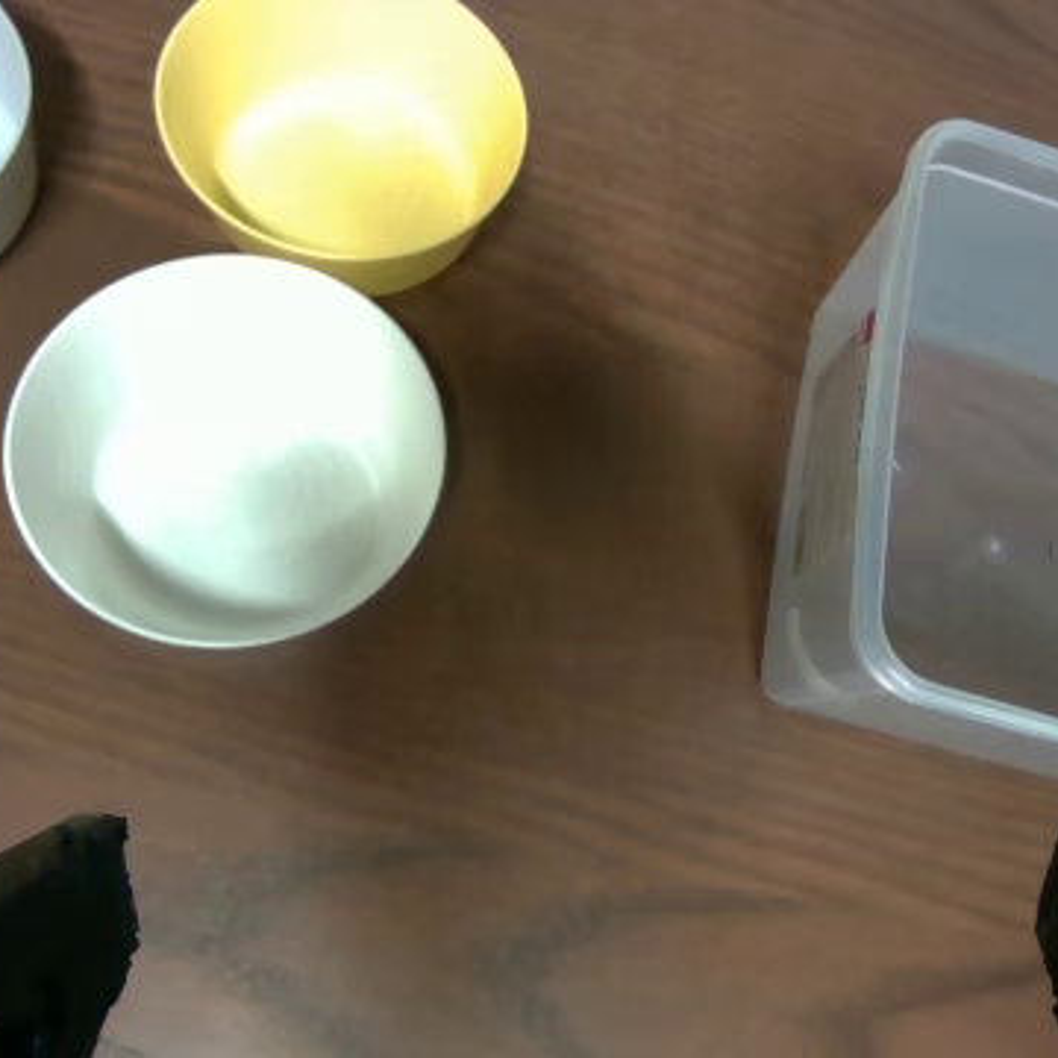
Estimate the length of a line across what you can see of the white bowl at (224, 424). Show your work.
Actual span ≈ 12.1 cm
Opposite edges: (4, 452), (445, 452)
Apparent span = 445 - 4 = 441 px
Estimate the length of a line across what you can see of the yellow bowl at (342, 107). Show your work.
Actual span ≈ 11.7 cm
Opposite edges: (166, 146), (524, 146)
Apparent span = 524 - 166 = 358 px
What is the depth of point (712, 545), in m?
0.343
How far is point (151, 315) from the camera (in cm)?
28.5
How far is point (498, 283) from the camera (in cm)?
35.6
